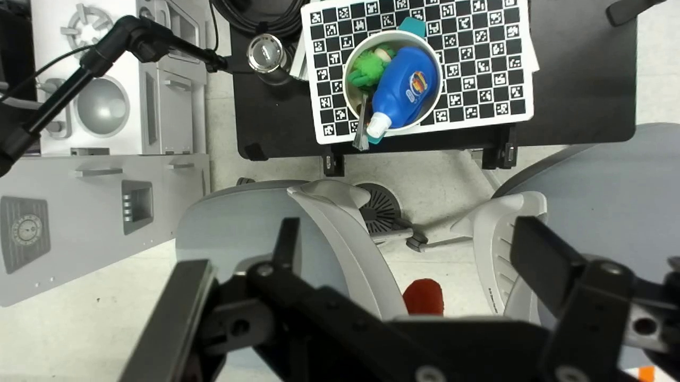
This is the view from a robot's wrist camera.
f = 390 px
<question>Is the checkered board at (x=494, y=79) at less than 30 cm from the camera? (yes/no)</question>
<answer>No</answer>
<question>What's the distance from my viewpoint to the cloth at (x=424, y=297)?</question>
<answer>65.1 cm</answer>
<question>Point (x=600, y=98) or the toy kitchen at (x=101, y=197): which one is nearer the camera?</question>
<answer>Point (x=600, y=98)</answer>
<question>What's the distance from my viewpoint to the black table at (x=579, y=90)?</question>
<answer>61.8 cm</answer>
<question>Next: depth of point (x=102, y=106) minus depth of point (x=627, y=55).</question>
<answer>42.9 cm</answer>
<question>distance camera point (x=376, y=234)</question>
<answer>127.5 cm</answer>
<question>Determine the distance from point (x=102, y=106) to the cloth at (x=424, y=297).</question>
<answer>94.8 cm</answer>
